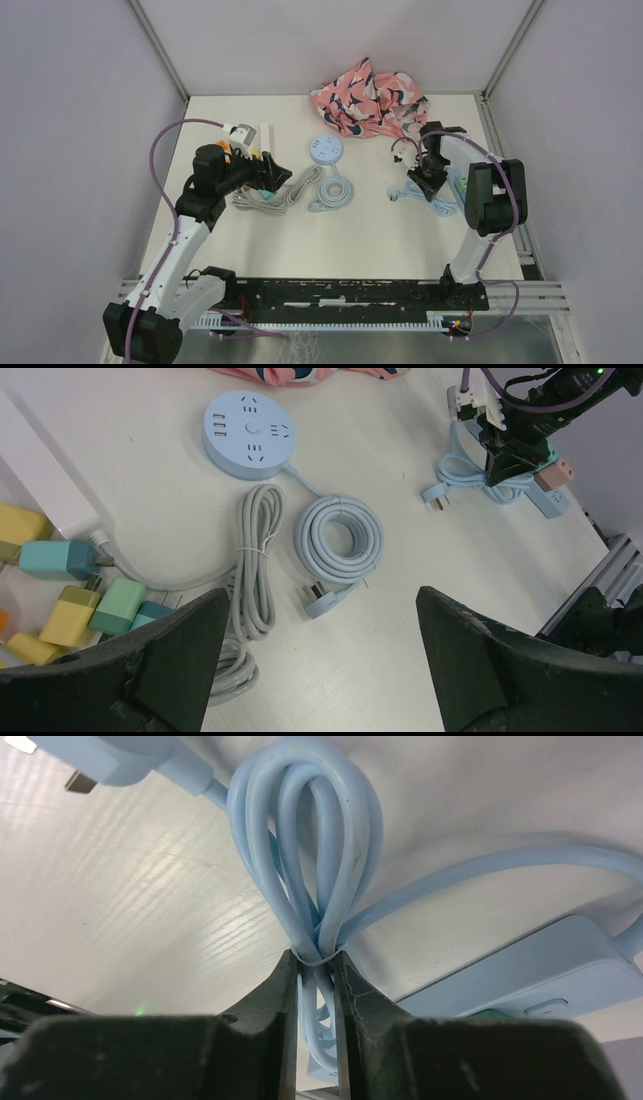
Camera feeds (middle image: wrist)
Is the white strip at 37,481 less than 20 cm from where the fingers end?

no

